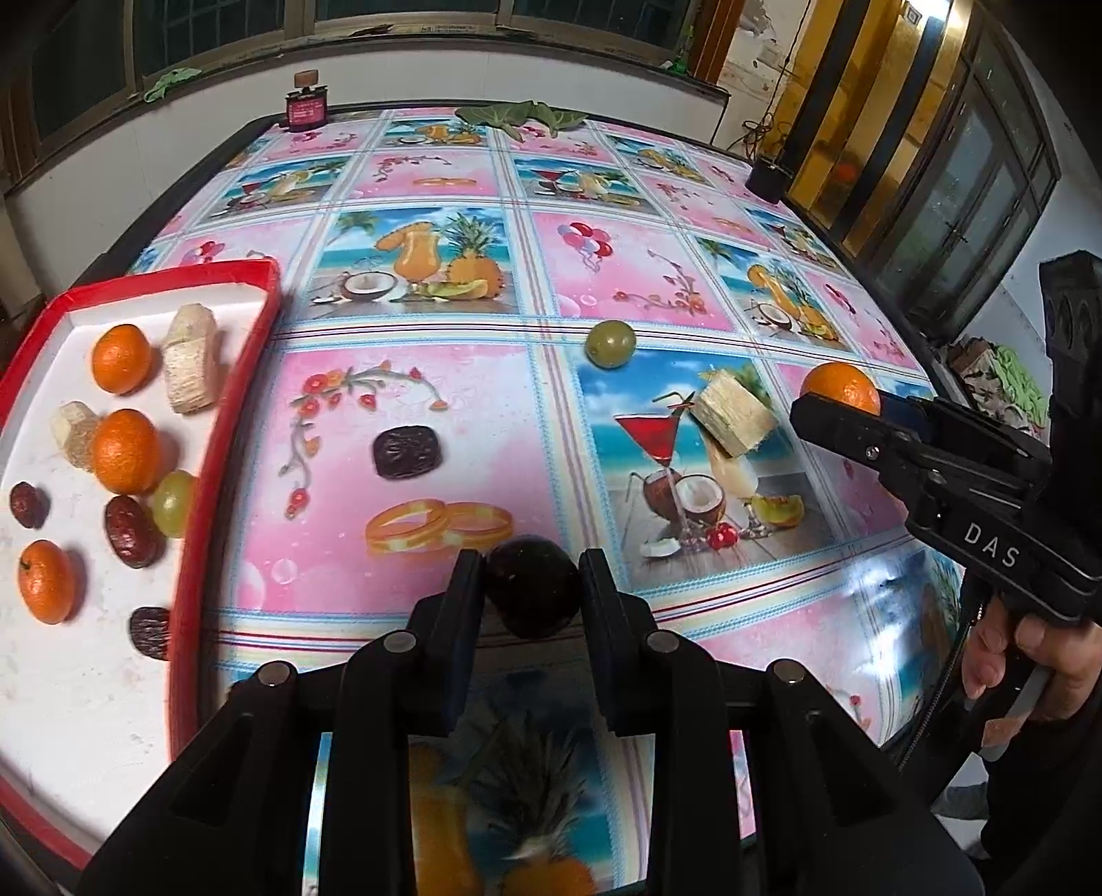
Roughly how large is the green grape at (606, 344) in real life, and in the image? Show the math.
True span ≈ 2.5 cm
Edge pixels: (585, 344), (635, 344)
Span in the image = 635 - 585 = 50 px
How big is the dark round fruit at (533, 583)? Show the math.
True span ≈ 2.4 cm
Edge pixels: (495, 607), (572, 561)
Span in the image = √((572 - 495)² + (607 - 561)²) = 90 px
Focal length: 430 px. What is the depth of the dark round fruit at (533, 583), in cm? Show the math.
Distance = focal length × true span / span in the image = 430 × 2.4 / 90 = 11.5 cm
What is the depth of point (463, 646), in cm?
8.2
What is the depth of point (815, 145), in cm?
92.4
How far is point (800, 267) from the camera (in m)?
0.352
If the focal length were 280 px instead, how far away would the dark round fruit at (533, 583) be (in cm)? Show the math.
Distance = focal length × true span / span in the image = 280 × 2.4 / 90 = 7.5 cm
